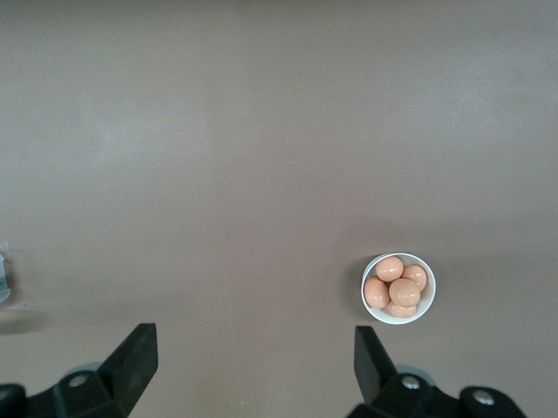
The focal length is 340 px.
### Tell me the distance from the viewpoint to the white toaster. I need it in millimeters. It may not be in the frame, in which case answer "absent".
absent

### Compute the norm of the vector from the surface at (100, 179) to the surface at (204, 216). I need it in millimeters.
185 millimeters

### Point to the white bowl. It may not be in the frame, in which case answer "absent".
(399, 289)

